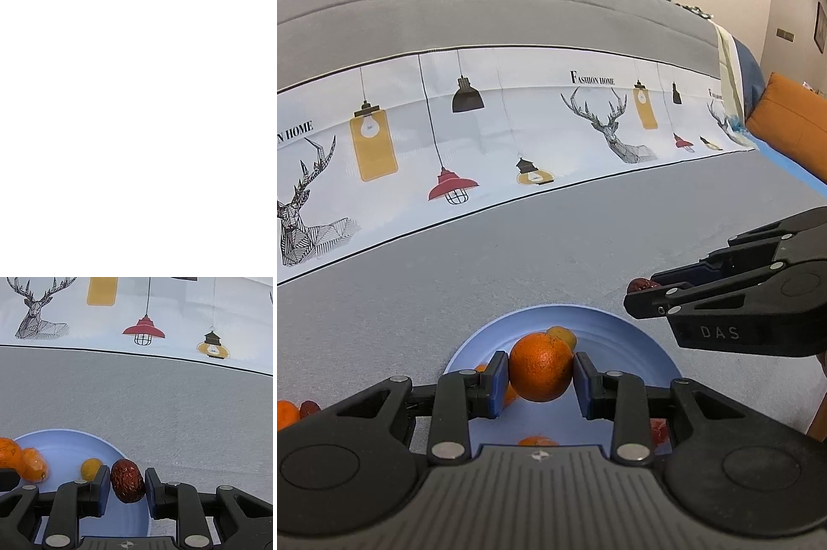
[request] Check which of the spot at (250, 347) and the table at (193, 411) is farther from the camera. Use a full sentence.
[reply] Of the spot at (250, 347) and the table at (193, 411), the camera is farther from the spot at (250, 347).
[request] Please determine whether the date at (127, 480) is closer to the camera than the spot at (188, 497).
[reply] No
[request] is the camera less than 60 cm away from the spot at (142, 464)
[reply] Yes
